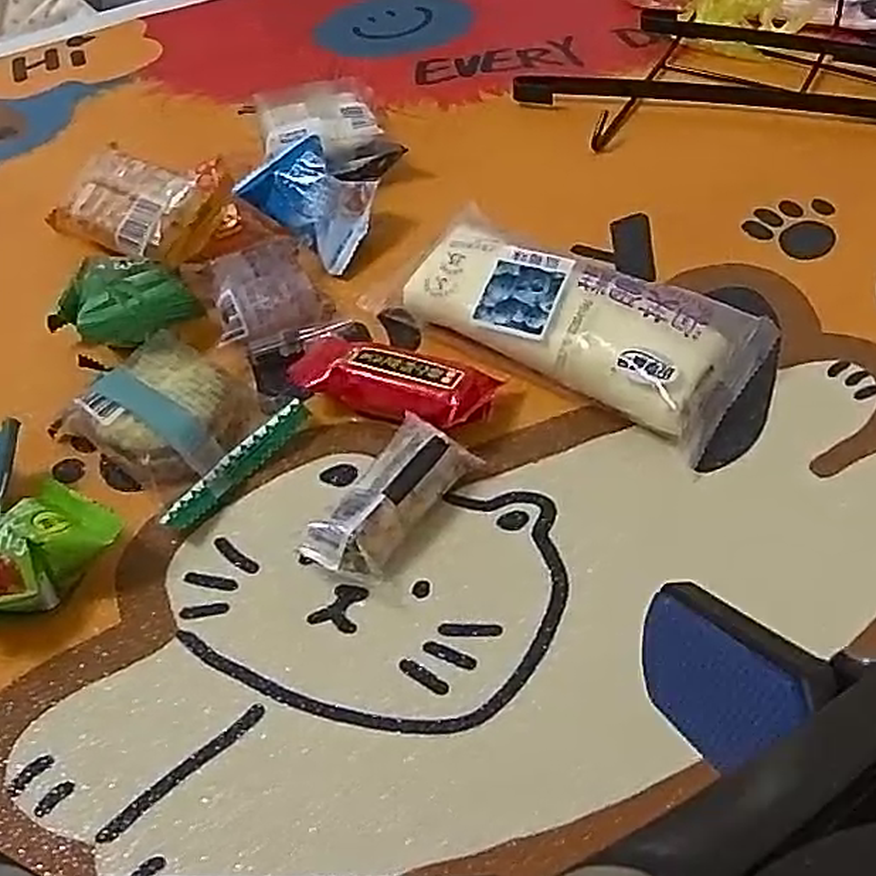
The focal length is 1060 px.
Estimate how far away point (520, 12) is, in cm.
60.3
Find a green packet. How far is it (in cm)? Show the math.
Location: (21, 566)
Opposite edges: (2, 516), (62, 597)
Size in pixels = √((62 - 2)² + (597 - 516)²) = 101 px
Physical size ≈ 3.2 cm
Depth = focal length × physical size / size in pixels = 1060 × 3.2 / 101 = 33.6 cm
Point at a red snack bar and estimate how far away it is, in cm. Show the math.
Location: (383, 380)
Opposite edges: (293, 363), (487, 405)
Size in pixels = √((487 - 293)² + (405 - 363)²) = 198 px
Physical size ≈ 7.0 cm
Depth = focal length × physical size / size in pixels = 1060 × 7.0 / 198 = 37.5 cm
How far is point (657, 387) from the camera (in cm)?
32.7
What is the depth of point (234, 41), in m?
0.63
